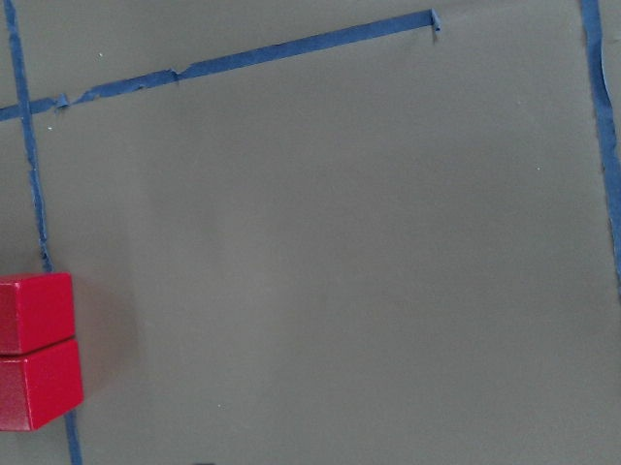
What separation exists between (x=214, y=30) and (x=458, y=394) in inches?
11.72

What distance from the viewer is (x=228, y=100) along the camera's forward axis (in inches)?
12.38

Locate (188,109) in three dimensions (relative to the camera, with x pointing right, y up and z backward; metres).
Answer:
(-0.088, 0.087, -0.320)

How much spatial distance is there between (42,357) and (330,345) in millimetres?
197

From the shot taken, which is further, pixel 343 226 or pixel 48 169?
pixel 48 169

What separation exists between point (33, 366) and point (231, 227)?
6.30 inches

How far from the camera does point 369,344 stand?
30.2 cm

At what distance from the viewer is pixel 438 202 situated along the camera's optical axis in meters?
0.291

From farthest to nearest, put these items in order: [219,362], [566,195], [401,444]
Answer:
[219,362], [401,444], [566,195]

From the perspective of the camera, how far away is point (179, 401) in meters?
0.329

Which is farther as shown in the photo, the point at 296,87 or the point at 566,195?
the point at 296,87

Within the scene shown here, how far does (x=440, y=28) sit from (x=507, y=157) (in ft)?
0.306

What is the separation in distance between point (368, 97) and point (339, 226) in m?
0.088

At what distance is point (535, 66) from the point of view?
27.7 cm

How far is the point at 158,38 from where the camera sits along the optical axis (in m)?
0.322

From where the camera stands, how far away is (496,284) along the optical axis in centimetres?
28.6

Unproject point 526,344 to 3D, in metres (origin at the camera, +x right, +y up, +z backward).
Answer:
(0.136, -0.072, -0.284)

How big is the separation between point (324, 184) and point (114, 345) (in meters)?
0.199

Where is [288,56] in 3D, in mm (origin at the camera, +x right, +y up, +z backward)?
(-16, 119, -306)

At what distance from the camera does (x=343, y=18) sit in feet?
0.977

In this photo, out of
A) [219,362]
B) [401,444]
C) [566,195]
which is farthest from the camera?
[219,362]

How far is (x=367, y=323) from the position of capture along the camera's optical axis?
302mm
